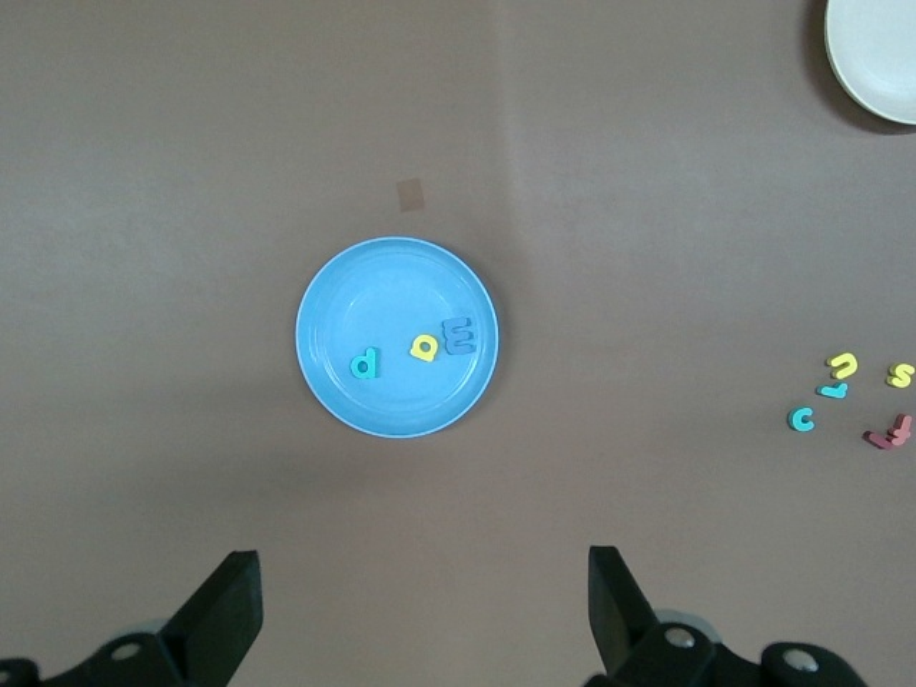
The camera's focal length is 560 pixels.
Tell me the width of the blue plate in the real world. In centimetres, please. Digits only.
19.6

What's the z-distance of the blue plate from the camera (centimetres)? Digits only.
56.0

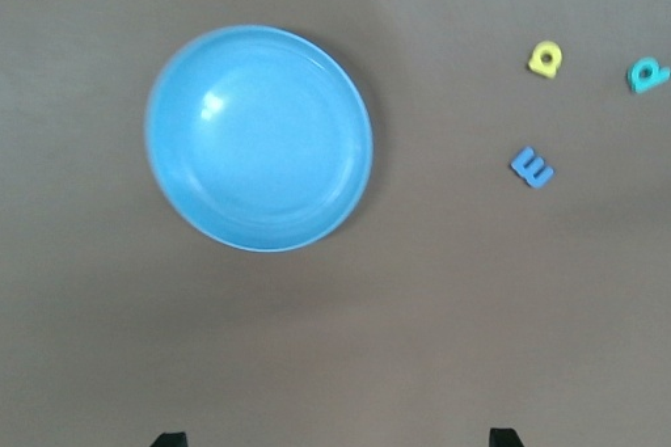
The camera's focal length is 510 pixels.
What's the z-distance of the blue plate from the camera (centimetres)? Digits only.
46.6

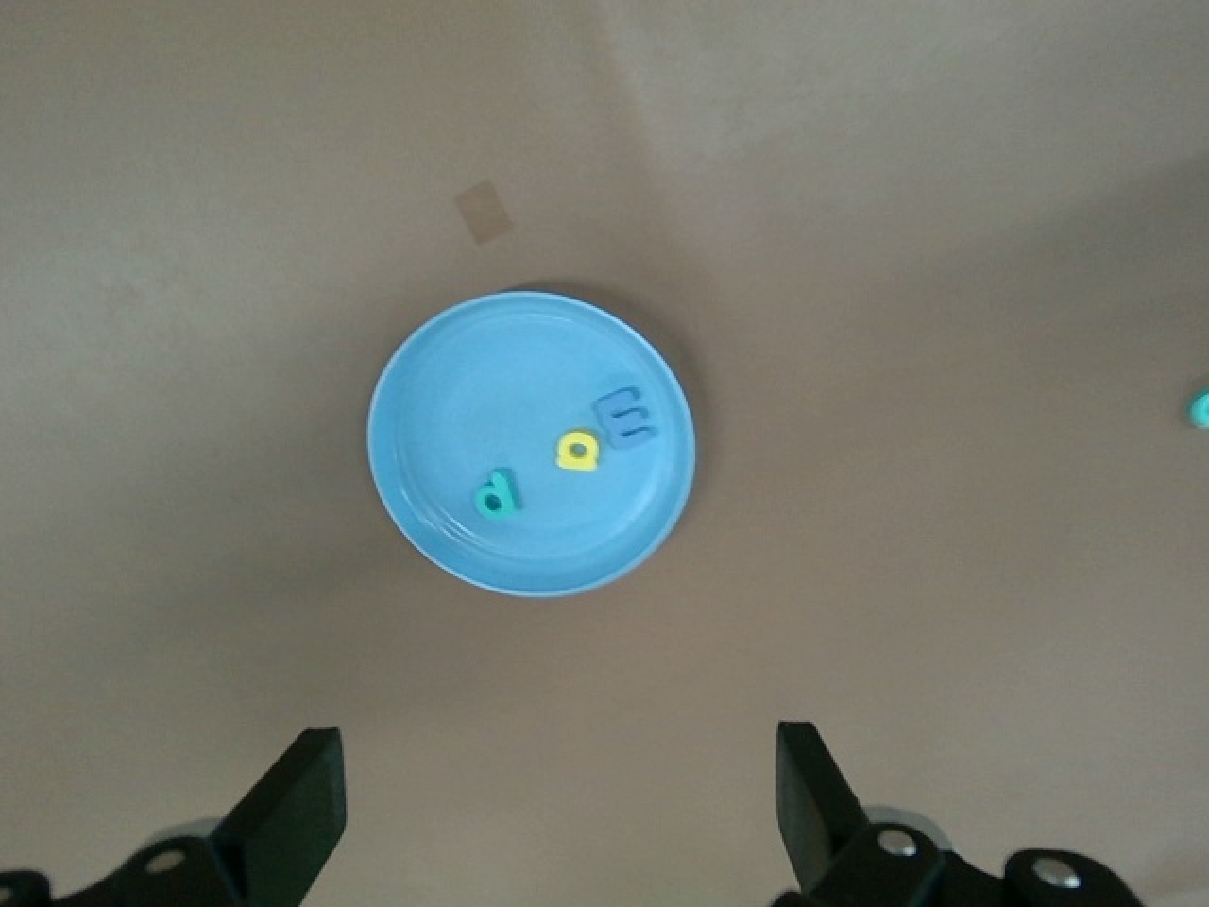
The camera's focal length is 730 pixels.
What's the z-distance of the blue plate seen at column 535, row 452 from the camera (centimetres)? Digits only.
46.6

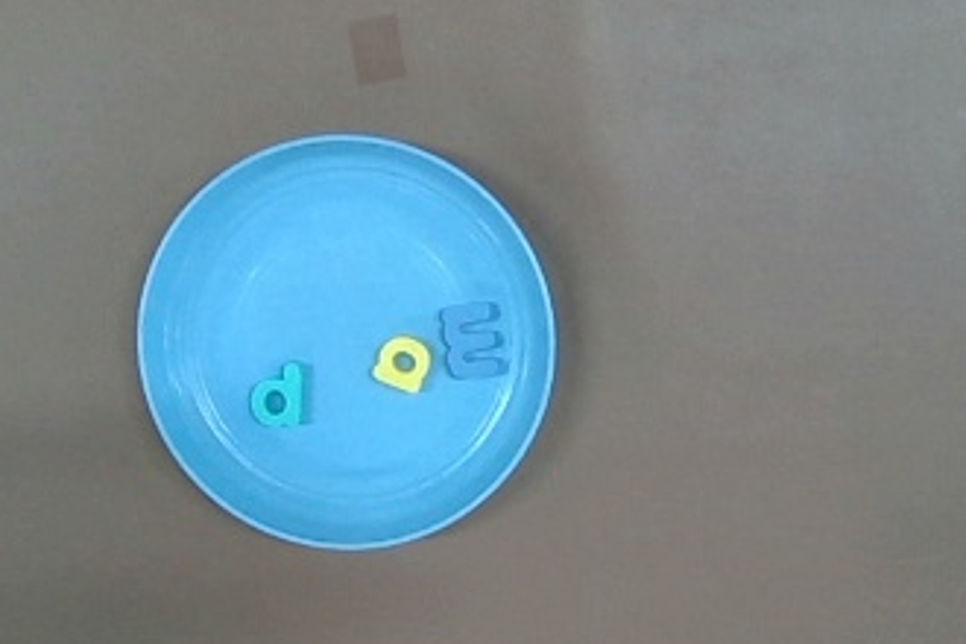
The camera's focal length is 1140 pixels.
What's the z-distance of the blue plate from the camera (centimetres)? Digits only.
55.6

